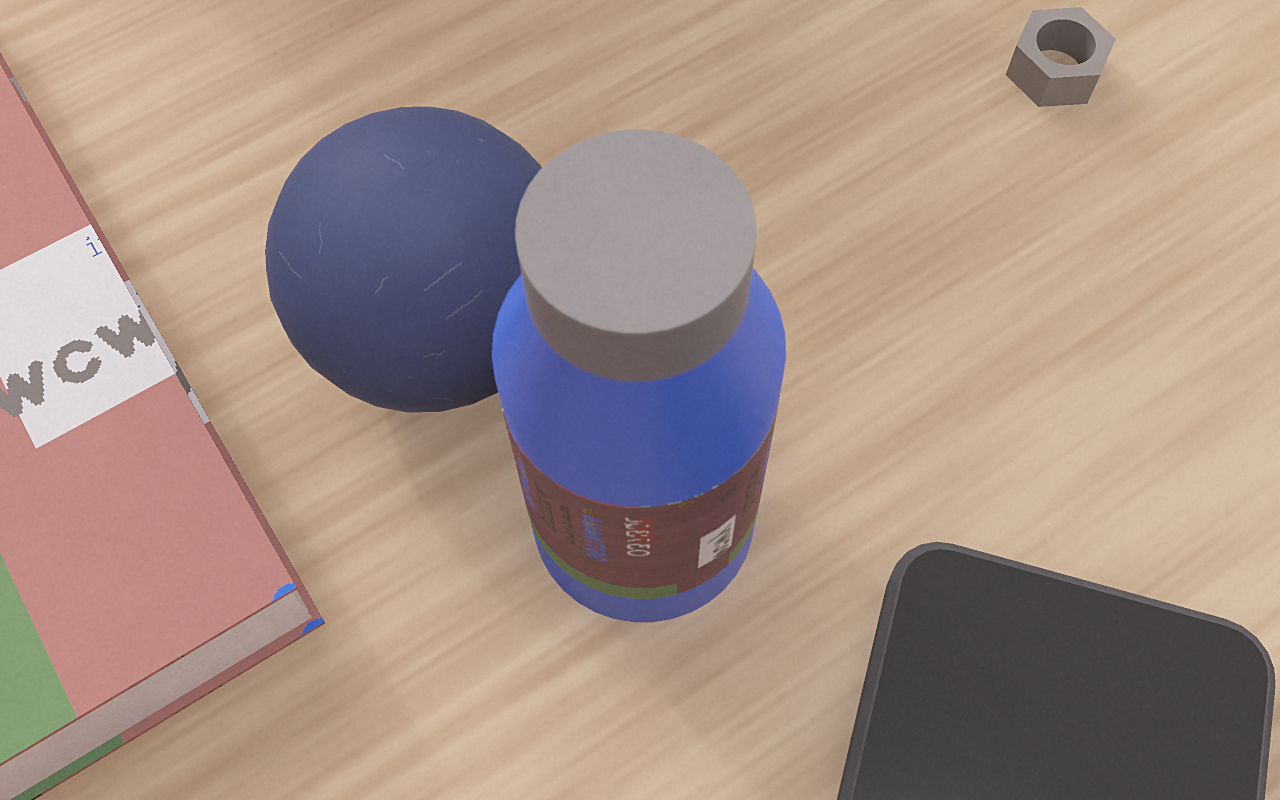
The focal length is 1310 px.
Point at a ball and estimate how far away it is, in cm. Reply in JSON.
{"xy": [400, 255], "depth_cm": 21.7}
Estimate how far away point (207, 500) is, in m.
0.232
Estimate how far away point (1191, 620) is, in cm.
23.4
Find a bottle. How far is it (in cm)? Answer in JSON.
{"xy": [639, 372], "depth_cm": 16.6}
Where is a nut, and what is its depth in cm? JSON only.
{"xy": [1069, 40], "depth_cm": 29.7}
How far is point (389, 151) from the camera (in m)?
0.222
